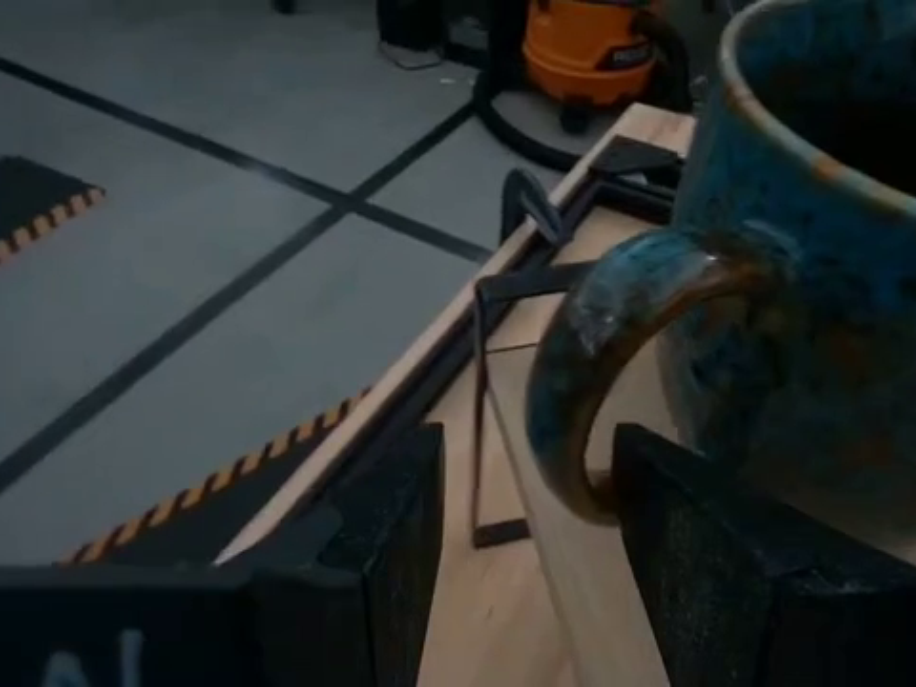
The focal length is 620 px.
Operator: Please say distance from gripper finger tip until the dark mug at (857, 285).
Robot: 56 mm.
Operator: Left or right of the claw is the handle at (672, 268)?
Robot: Right.
